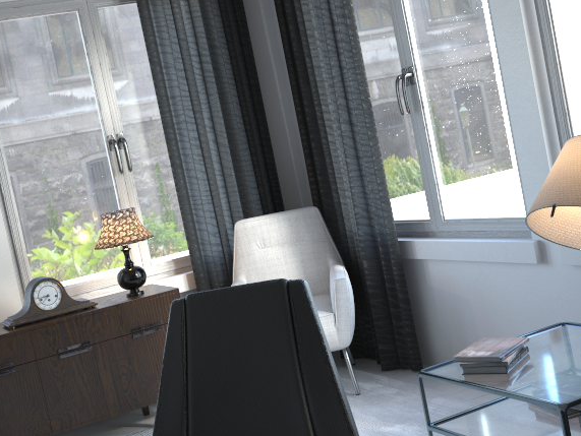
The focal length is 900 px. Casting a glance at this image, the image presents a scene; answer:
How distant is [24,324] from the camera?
385 centimetres

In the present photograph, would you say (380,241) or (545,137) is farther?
(380,241)

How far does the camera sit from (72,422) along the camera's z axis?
383 cm

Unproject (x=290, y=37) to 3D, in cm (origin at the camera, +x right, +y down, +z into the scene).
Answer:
(0, -91, 457)

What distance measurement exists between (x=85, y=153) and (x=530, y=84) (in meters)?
2.15

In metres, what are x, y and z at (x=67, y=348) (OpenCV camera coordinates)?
(-0.96, 0.56, 3.82)

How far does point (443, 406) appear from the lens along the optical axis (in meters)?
3.67

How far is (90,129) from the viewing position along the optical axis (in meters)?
4.41

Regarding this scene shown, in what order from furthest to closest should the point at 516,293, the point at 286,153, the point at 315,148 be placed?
the point at 286,153, the point at 315,148, the point at 516,293

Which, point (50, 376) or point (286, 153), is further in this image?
point (286, 153)

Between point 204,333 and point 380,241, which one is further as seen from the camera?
point 380,241

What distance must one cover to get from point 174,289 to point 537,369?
1.93 m

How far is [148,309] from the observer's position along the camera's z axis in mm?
4003

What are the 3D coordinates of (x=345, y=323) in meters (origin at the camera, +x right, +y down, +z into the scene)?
(0.24, 0.47, 4.00)

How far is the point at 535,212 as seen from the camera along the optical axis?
2.53 metres

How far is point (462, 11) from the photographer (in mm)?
3675

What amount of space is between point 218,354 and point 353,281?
2.31 m

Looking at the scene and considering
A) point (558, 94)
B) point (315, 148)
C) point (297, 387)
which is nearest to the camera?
point (297, 387)

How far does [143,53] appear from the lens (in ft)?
14.9

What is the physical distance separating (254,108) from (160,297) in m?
1.23

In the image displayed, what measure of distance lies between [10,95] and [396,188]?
1896 mm

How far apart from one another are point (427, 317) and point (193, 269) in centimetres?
116

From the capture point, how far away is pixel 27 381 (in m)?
3.75
